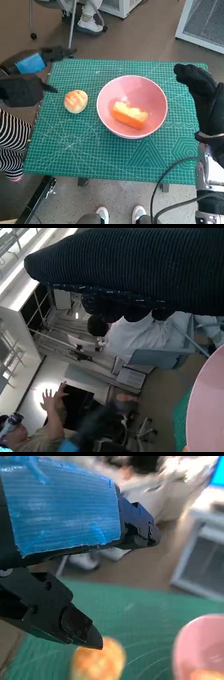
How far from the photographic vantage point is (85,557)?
1.432 meters

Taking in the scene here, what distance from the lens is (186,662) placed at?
243 millimetres

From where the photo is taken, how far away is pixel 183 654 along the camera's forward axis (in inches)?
9.49

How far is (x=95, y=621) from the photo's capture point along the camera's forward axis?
1.038 ft

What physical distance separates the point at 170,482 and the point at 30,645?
164.9 centimetres

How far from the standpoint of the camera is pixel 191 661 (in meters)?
0.251

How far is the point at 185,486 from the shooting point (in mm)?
1713

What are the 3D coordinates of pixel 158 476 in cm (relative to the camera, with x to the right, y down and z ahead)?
(35.0, -68.6, 135.5)

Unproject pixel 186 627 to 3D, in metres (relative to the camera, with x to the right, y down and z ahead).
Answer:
(0.100, 0.081, 0.242)

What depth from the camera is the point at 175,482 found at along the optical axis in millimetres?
1601

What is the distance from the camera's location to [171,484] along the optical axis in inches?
62.12

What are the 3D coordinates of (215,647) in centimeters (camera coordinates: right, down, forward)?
(15.6, 12.0, 26.6)

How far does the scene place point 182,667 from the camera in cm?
23.2

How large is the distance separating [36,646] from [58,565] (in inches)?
47.84
